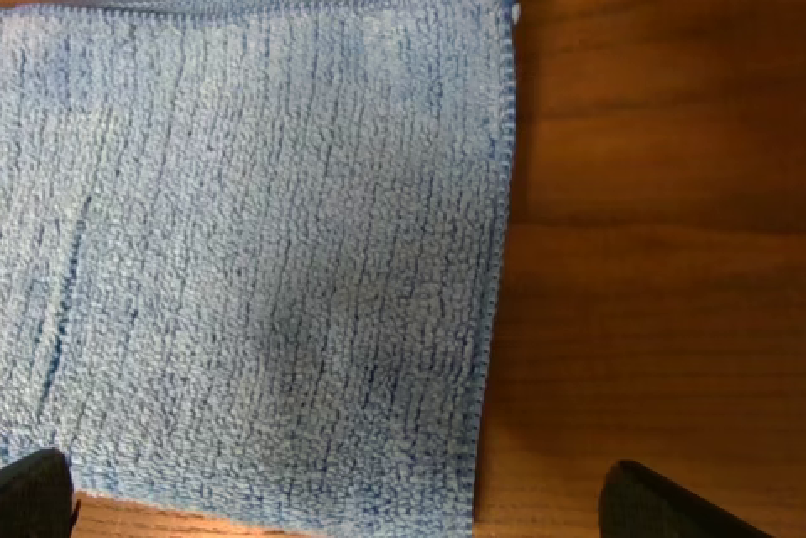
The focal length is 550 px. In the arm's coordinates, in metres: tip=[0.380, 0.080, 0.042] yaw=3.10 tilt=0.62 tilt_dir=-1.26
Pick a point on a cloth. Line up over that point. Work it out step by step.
Cloth: at (153, 200)
Going straight down, the gripper lands at: (378, 460)
Gap right in the picture ~ -0.070 m
Gap up in the picture ~ 0.075 m
Picture right, in the arm's axes = (cos(yaw), sin(yaw)) = (cos(3.10), sin(3.10)) = (-0.999, 0.042)
Picture up, in the arm's axes = (-sin(yaw), cos(yaw)) = (-0.042, -0.999)
Move = gap right * picture right + gap up * picture up = -0.070 * (-0.999, 0.042) + 0.075 * (-0.042, -0.999) = (0.067, -0.078) m
New position = tip + move = (0.380, 0.080) + (0.067, -0.078) = (0.447, 0.002) m
Distance to move = sqrt(0.067**2 + (-0.078)**2) = 0.103 m
Lined up before the move (within 0.02 m)? 0.103 >= 0.02, so no
